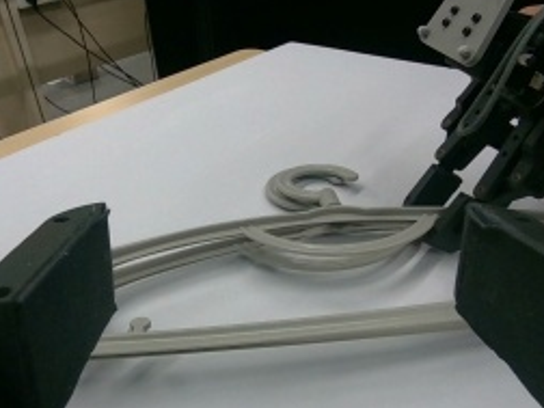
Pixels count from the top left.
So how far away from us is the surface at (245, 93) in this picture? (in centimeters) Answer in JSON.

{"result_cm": 54.9}

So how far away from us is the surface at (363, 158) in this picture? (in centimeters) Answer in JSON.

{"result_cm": 41.2}

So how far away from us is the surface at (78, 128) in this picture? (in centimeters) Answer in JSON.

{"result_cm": 48.3}

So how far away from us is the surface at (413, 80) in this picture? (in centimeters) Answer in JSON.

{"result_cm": 56.3}

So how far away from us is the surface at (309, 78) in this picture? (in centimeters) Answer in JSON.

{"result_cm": 58.3}

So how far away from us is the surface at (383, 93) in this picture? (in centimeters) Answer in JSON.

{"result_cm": 53.3}

